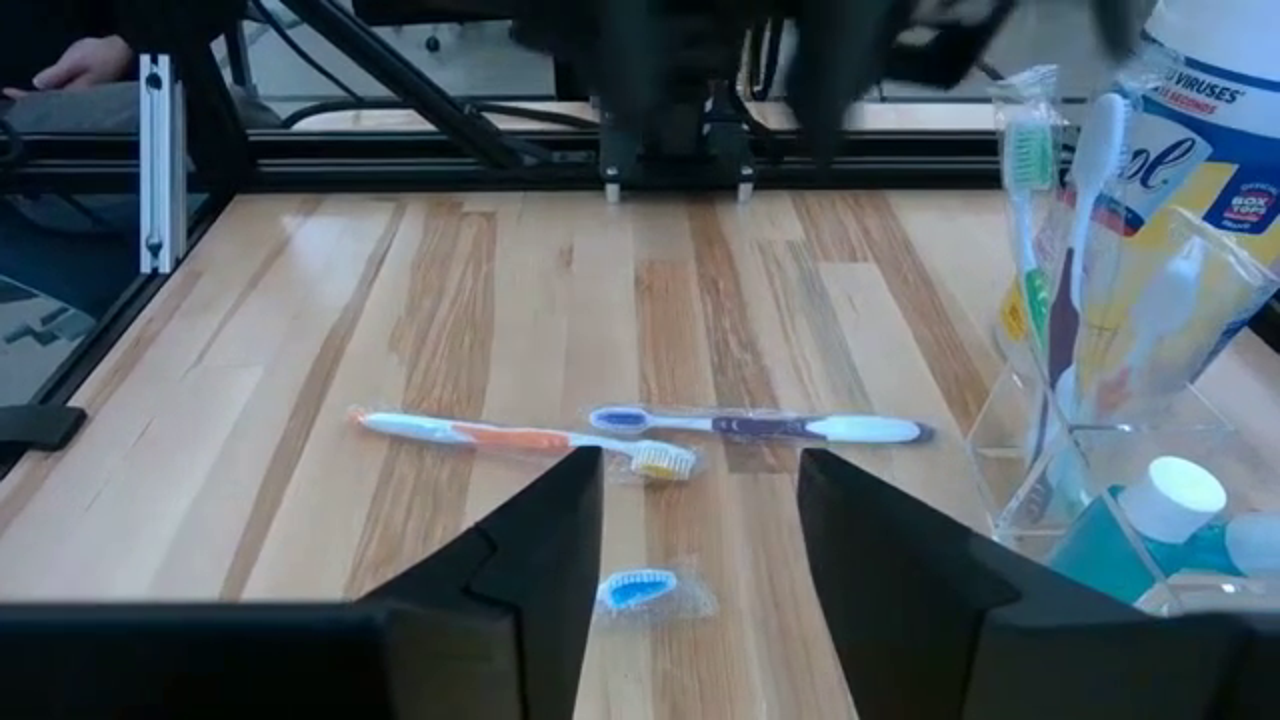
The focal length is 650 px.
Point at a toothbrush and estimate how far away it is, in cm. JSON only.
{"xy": [665, 461], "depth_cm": 33.0}
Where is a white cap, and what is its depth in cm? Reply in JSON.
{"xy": [1175, 501], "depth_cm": 21.1}
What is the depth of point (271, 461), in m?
0.333
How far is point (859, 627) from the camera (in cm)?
8.1
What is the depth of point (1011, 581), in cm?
6.2
